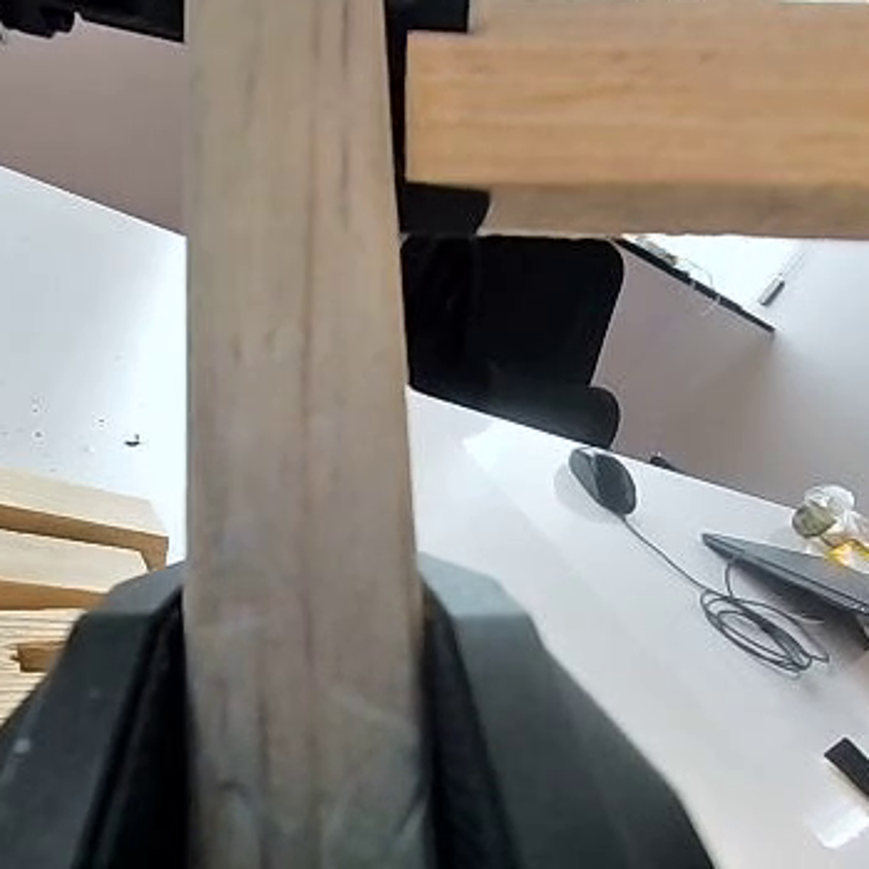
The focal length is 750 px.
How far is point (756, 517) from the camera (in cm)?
107.4
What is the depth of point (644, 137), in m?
0.098
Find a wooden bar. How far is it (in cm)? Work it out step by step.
Position in the image: (659, 112)
Opposite edges: (772, 235), (779, 4)
Apparent size = sqrt((779 - 772)**2 + (235 - 4)**2) = 231 px
Actual size ~ 3.0 cm
Depth = focal length * actual size / apparent size = 750 * 3.0 / 231 = 9.7 cm
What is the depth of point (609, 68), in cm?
10.0
